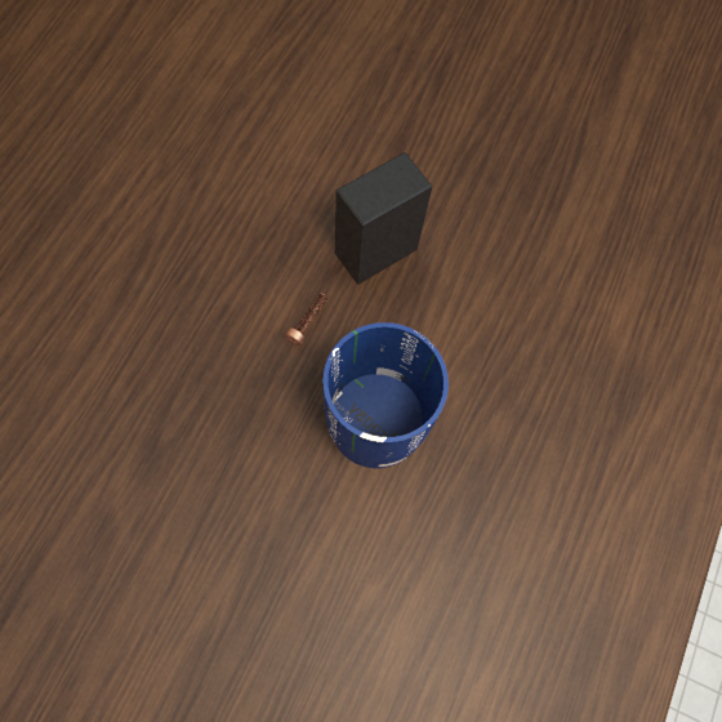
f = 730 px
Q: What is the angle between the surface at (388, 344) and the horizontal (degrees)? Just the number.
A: 89
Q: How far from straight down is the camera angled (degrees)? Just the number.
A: 20
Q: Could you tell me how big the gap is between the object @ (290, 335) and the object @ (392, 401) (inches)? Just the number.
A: 1.2
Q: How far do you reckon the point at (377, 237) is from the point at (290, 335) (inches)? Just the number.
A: 2.6
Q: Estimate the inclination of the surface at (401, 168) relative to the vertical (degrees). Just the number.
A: 90
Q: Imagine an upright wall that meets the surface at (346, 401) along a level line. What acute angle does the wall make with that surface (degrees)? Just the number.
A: 90
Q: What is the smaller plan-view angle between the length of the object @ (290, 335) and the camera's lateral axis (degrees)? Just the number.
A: 58
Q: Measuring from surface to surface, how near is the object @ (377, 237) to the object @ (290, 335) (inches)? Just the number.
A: 0.7
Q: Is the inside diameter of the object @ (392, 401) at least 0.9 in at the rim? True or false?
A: true
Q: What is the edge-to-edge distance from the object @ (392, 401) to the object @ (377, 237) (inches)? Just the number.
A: 1.9
